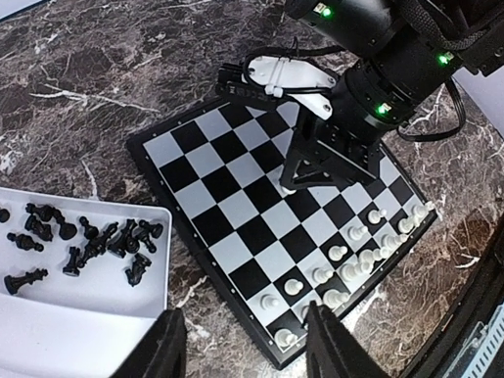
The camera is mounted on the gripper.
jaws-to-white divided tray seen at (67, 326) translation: Left by 16.5 cm, down by 17.5 cm and forward by 10.2 cm
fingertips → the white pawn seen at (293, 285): 23.7 cm
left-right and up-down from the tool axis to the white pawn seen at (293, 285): Right by 5.0 cm and down by 16.4 cm
